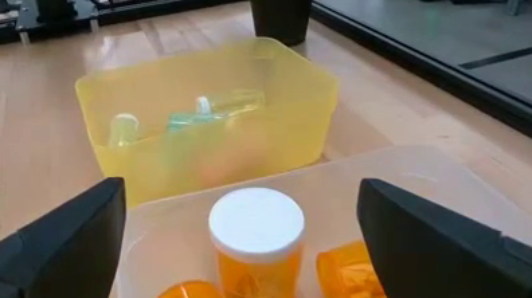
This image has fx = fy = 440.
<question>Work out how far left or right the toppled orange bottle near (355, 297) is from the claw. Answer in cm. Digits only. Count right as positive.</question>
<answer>6.7</answer>
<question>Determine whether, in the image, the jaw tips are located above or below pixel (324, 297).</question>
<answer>above</answer>
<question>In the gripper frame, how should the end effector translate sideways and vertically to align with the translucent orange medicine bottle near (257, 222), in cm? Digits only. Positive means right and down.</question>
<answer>1.6, 6.0</answer>
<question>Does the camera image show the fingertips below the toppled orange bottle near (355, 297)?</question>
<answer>no</answer>
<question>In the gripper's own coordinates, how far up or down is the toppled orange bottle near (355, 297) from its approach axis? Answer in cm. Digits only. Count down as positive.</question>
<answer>10.1</answer>
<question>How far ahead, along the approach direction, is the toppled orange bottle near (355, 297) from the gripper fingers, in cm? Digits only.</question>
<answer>8.0</answer>
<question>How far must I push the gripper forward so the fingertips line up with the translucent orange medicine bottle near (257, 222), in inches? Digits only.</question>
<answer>3.4</answer>
